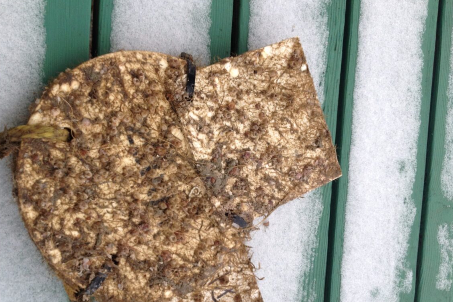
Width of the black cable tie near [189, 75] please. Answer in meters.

0.007 metres

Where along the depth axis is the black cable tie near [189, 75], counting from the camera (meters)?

0.505 metres

